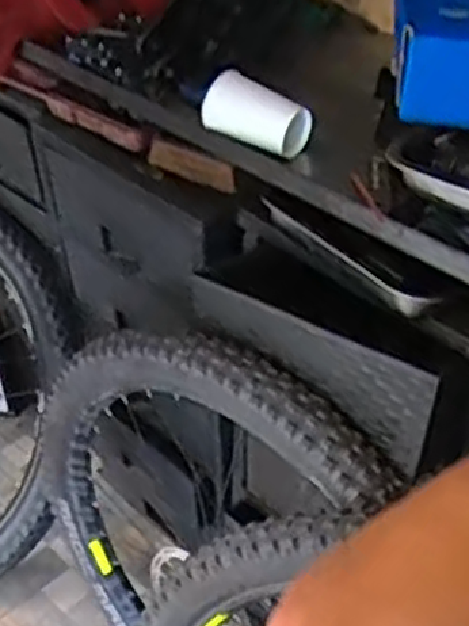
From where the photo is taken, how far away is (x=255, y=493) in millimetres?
1300

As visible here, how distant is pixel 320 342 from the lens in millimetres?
917

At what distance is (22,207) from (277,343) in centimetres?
63.3

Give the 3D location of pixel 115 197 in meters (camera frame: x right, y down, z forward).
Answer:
(-0.149, -0.144, 1.150)

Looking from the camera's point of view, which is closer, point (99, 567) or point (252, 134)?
point (252, 134)

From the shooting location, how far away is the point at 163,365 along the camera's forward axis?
3.272ft

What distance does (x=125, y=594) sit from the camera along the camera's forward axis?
1.352 meters

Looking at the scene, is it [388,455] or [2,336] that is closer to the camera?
[388,455]

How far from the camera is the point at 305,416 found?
2.908 ft

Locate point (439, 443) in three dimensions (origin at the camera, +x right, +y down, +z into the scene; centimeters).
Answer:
(21.7, 13.9, 96.0)

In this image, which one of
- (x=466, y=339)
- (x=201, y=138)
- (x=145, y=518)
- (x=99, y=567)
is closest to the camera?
(x=466, y=339)

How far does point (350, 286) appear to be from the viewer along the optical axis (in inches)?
36.77

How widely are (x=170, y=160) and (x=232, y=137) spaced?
0.201 metres

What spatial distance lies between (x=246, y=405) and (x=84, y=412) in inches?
12.98

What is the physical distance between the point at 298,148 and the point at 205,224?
16.2cm

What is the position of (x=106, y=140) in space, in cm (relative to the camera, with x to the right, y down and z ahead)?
(-16.3, -21.9, 117.5)

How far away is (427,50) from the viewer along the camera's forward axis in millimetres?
655

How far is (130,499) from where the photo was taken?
5.343 ft

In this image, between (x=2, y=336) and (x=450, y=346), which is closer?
(x=450, y=346)

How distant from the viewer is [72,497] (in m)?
1.294

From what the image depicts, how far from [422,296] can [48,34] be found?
554mm

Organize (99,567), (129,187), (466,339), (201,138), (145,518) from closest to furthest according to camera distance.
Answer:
1. (466,339)
2. (201,138)
3. (129,187)
4. (99,567)
5. (145,518)

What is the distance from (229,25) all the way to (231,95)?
0.518 feet
